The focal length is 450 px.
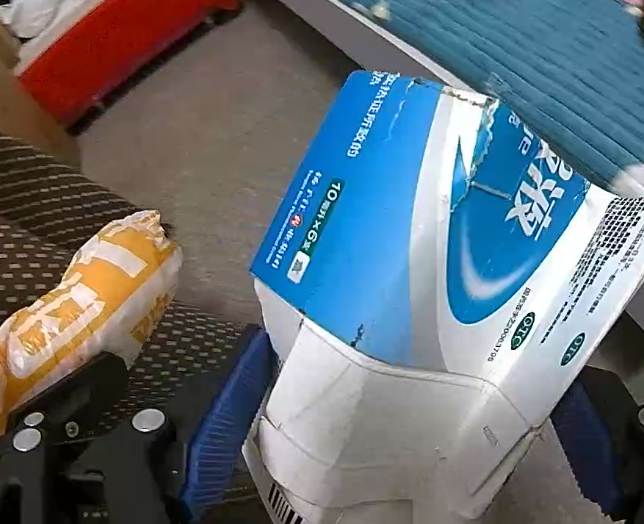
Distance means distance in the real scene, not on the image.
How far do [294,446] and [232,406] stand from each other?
17mm

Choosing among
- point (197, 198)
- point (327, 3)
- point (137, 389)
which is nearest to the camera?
point (137, 389)

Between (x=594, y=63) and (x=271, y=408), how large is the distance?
470 millimetres

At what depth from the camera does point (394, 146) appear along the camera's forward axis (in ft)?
0.30

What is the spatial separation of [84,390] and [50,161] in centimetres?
36.8

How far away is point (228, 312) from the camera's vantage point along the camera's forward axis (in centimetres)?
93.3

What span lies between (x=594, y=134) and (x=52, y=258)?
470 mm

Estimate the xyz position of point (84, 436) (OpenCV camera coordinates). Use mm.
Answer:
(-78, 56, 123)

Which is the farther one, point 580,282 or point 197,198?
point 197,198

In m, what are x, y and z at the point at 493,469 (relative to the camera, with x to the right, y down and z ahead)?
(0.035, 0.047, 0.088)

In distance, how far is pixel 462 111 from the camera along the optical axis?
0.09 metres

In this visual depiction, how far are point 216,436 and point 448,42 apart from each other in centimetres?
51.2

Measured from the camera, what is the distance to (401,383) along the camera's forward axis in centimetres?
9.0

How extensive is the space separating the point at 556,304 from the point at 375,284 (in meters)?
0.04

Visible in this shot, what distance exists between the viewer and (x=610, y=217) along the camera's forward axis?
86mm

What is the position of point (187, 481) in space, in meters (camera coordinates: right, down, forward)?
(-0.026, 0.040, 0.074)

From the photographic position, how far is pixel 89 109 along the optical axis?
1510mm

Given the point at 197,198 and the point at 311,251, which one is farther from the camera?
the point at 197,198

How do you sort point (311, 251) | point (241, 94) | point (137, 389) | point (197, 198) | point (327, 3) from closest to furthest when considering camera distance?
1. point (311, 251)
2. point (137, 389)
3. point (327, 3)
4. point (197, 198)
5. point (241, 94)

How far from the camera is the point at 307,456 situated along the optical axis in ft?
0.32

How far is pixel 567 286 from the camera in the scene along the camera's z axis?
0.09m

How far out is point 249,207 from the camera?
1.03 m

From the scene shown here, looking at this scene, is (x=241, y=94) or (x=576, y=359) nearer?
(x=576, y=359)
